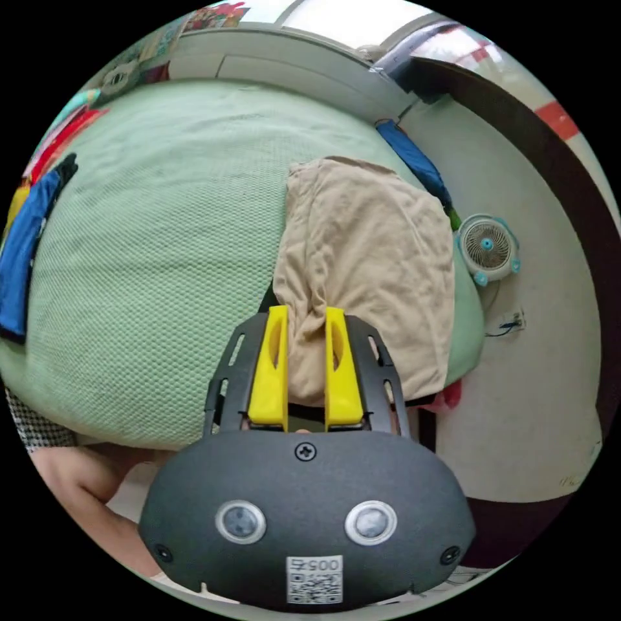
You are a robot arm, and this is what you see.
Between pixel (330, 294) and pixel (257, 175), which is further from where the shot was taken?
Pixel (257, 175)
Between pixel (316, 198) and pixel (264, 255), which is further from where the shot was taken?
Pixel (264, 255)
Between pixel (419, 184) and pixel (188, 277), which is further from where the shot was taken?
Pixel (419, 184)
